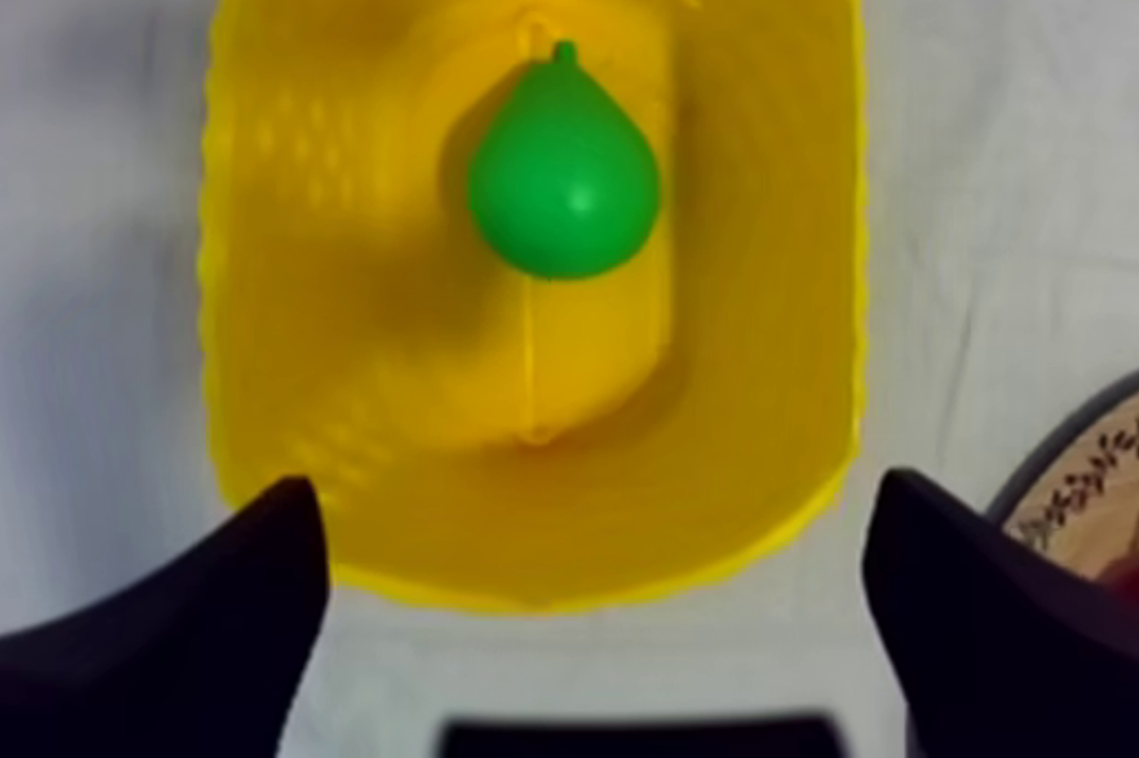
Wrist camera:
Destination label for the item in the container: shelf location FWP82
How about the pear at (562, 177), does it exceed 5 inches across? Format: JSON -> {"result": false}
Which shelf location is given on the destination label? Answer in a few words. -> Shelf location FWP82
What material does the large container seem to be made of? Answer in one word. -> Plastic
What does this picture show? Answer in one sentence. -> A gripper's two dark fingers are above a yellow container with a green, pear-shaped object in it, on a pale surface beside part of a round patterned item.
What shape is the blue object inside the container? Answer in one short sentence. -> The object in the container is green, not blue, and it is pear-shaped.
